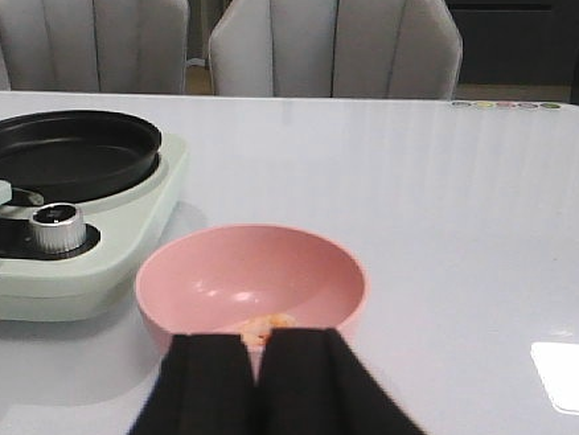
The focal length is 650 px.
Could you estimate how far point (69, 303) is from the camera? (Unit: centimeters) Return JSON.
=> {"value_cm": 37.8}
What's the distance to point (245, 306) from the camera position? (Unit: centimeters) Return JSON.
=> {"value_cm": 41.9}
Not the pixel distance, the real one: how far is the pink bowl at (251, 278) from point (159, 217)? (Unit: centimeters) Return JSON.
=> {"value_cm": 8.4}
